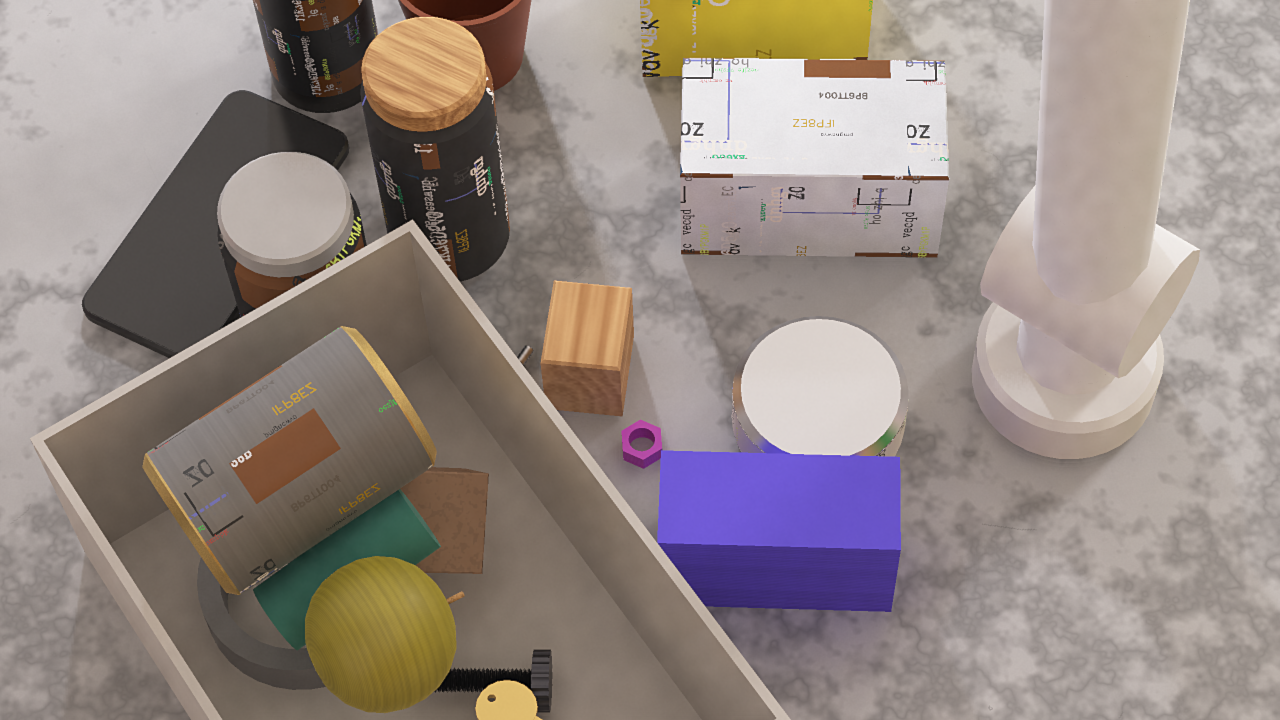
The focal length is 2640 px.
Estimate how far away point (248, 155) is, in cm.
137.8
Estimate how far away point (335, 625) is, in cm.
111.2
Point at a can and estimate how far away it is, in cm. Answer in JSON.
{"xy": [819, 391], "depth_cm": 127.2}
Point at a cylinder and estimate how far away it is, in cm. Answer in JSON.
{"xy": [339, 549], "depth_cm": 116.6}
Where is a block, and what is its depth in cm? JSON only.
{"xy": [783, 528], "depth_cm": 119.9}
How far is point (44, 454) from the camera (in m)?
1.169
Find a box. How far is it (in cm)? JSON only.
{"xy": [813, 157], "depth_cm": 128.9}
